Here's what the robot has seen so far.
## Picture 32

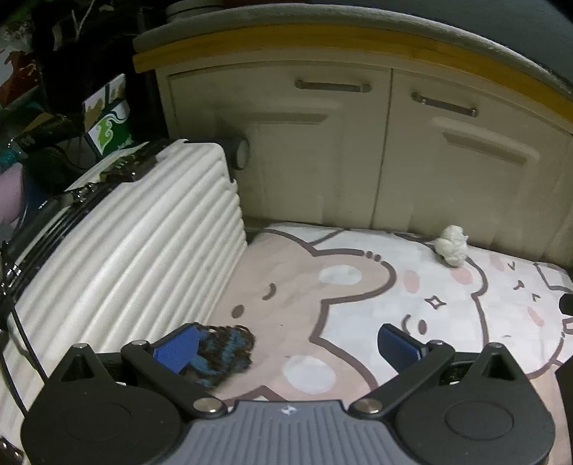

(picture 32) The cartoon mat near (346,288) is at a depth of 14.9 in.
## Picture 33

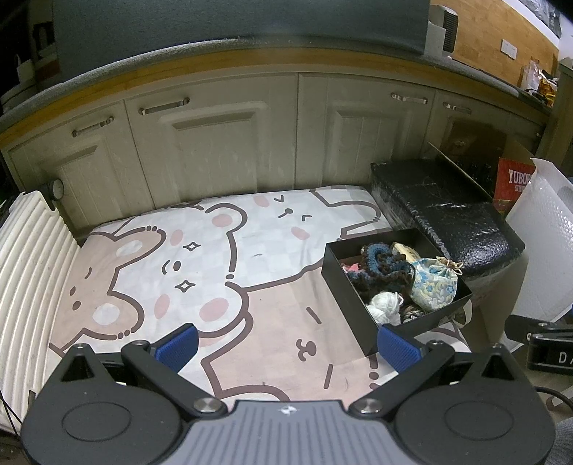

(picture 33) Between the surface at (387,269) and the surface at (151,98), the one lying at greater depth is the surface at (151,98).
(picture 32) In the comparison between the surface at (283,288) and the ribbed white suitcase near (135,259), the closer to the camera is the ribbed white suitcase near (135,259).
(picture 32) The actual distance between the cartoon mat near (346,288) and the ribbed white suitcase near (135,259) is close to 10.9 in.
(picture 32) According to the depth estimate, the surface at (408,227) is 17.9 in from the camera.
